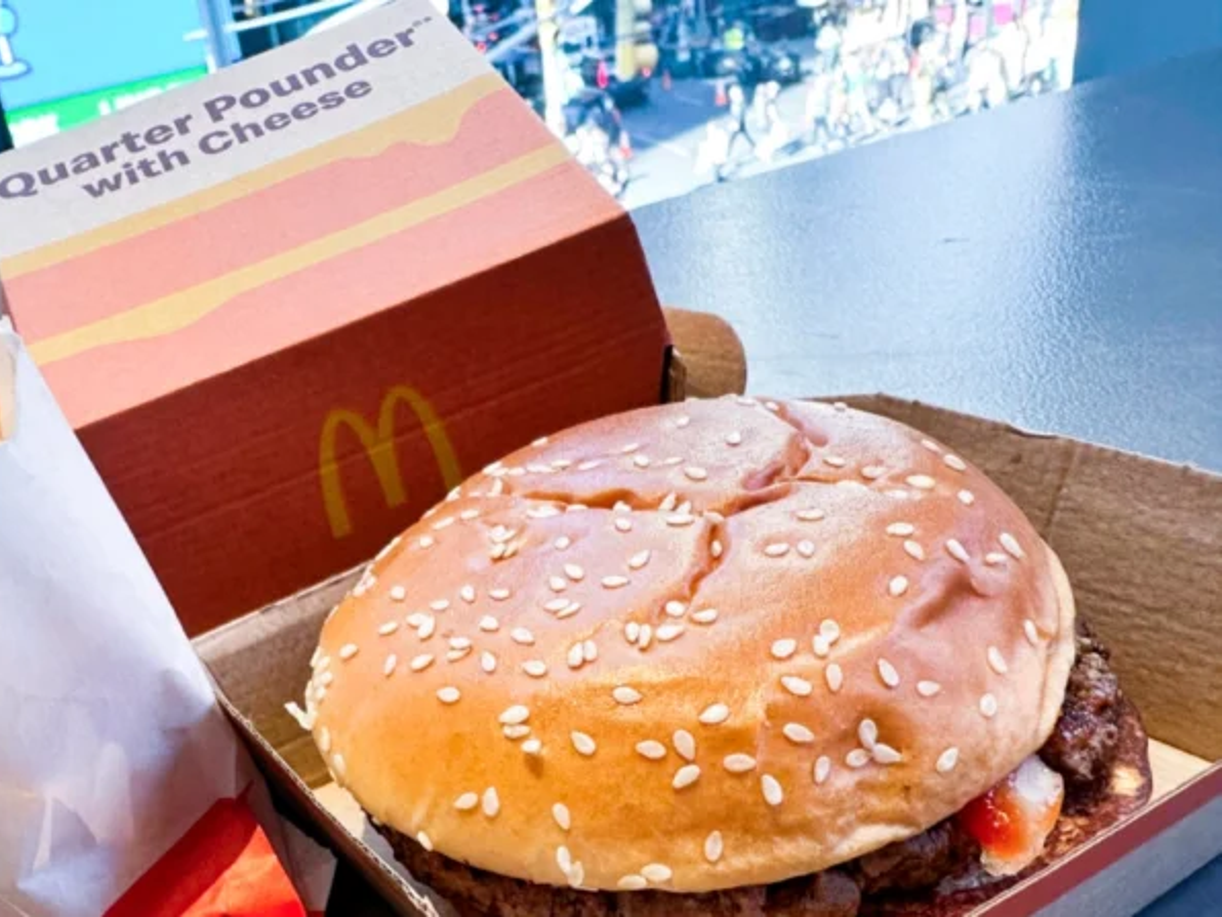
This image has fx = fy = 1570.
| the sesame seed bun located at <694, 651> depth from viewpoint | 21.7 cm |
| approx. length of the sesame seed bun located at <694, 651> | 10.8 cm |
